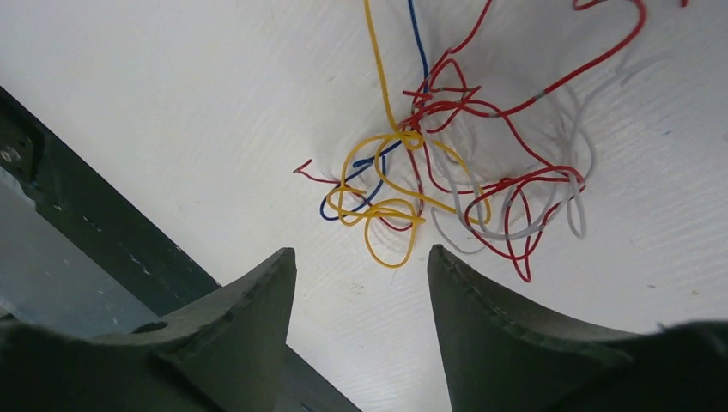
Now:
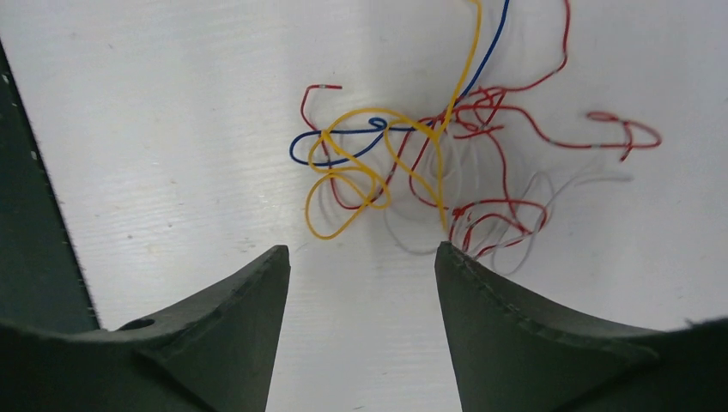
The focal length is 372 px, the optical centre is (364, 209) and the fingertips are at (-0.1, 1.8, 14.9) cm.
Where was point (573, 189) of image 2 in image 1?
[621, 89]
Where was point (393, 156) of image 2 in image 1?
[410, 166]
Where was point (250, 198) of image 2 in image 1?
[335, 254]
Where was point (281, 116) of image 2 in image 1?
[309, 186]
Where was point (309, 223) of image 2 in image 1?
[378, 259]
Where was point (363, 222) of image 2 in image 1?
[424, 235]
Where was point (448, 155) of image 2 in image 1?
[455, 140]
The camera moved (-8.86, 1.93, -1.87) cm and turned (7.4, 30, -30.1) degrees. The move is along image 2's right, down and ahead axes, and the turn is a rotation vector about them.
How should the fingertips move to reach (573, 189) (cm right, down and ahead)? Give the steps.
Same point in image 1: (621, 89)
Lens distortion: small
Without the rotation = (621, 89) rotated by (-7.4, -30, 30.1) degrees = (407, 227)
Disparity in x = 407 - 573 = -166 px
Pixels from centre = 407 - 364 = 43 px
Depth = (focal length · move right - pixels from centre · move ahead) / disparity = (372 · (-8.86) - 43 · (-1.87)) / (-166) = (-3295.92 - (-80.41)) / (-166) = -3215.51 / (-166) = 19.4 cm
Right of the camera = (x - centre x) · depth / focal length = (573 - 364) · 19.4 / 372 = 10.9 cm
Down from the camera = (y - centre y) · depth / focal length = (189 - 209) · 19.4 / 372 = -1.0 cm
From the fingertips = (right, down, depth) - fingertips = (10.9, -1.0, 19.4) - (-0.1, 1.8, 14.9) = (11.0, -2.8, 4.5) cm
Between the fingers? no
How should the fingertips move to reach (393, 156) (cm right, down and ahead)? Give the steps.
Same point in image 1: (410, 166)
Lens distortion: small
Without the rotation = (410, 166) rotated by (-7.4, -30, 30.1) degrees = (220, 189)
Disparity in x = 220 - 393 = -173 px
Pixels from centre = 220 - 364 = -144 px
Depth = (focal length · move right - pixels from centre · move ahead) / disparity = (372 · (-8.86) - (-144) · (-1.87)) / (-173) = (-3295.92 - 269.28) / (-173) = -3565.2 / (-173) = 20.6 cm
Right of the camera = (x - centre x) · depth / focal length = (393 - 364) · 20.6 / 372 = 1.6 cm
Down from the camera = (y - centre y) · depth / focal length = (156 - 209) · 20.6 / 372 = -2.9 cm
From the fingertips = (right, down, depth) - fingertips = (1.6, -2.9, 20.6) - (-0.1, 1.8, 14.9) = (1.7, -4.7, 5.7) cm
Between the fingers? no
